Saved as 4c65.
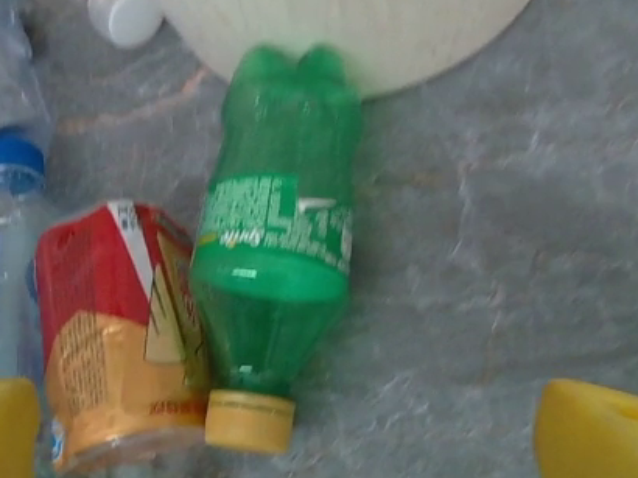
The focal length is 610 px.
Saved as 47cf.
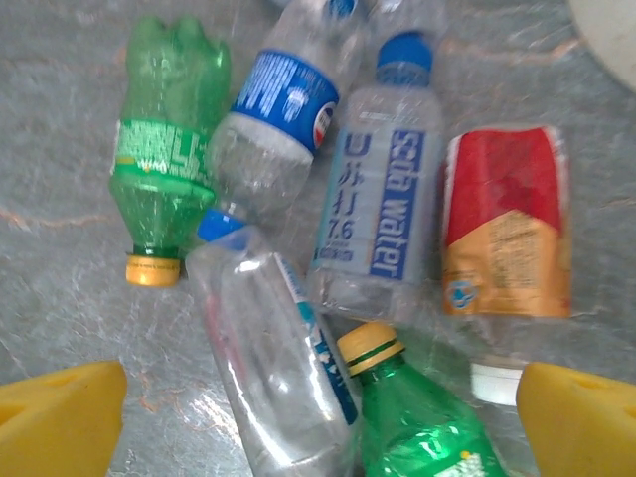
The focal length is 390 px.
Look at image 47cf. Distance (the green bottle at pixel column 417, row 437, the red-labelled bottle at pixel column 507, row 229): 10 centimeters
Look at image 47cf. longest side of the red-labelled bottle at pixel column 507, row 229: 13 centimeters
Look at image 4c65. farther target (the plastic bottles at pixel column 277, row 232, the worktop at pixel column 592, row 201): the worktop
